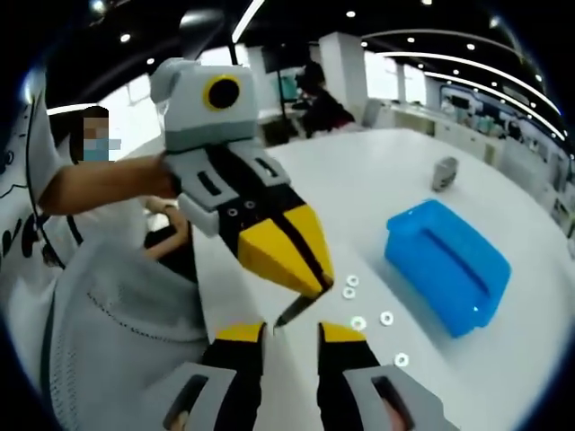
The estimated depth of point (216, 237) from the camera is 12.2 in.
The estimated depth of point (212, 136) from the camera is 4.5 in.
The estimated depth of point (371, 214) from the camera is 12.1 in.
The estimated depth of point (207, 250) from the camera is 11.3 in.
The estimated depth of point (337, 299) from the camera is 7.9 in.
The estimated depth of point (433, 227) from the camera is 9.4 in.
